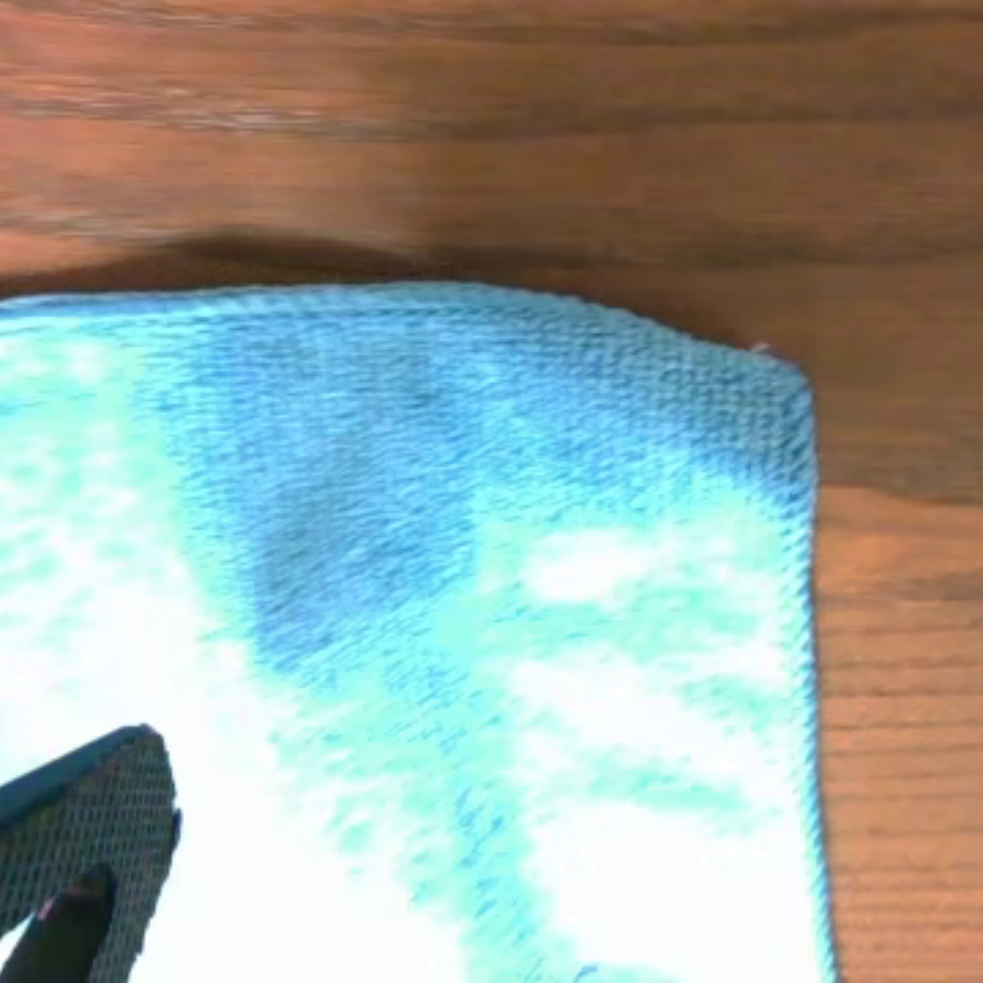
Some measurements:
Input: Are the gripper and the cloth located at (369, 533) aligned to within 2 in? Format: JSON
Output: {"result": true}
